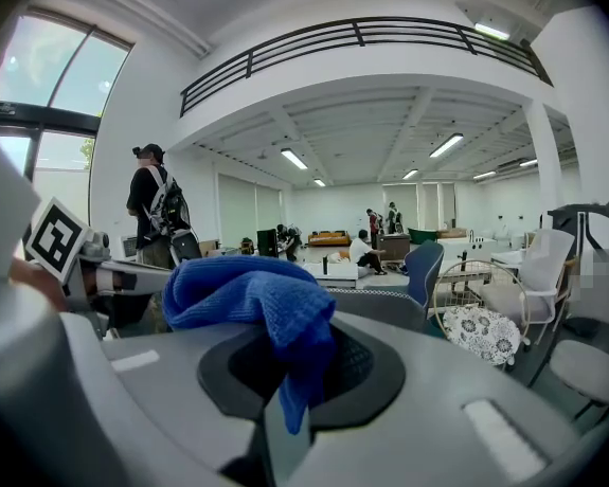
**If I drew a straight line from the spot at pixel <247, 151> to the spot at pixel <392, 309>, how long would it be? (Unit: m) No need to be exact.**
Around 3.86 meters

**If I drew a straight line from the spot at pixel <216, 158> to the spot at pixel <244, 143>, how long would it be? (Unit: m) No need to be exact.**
Around 0.82 meters

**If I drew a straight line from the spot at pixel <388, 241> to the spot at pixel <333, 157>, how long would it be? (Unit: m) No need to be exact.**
Around 2.58 meters

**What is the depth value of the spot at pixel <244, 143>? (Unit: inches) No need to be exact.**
Around 108 inches

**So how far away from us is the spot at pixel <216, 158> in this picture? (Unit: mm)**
Around 3033 millimeters

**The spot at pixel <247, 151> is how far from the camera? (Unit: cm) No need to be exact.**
Around 315 centimeters

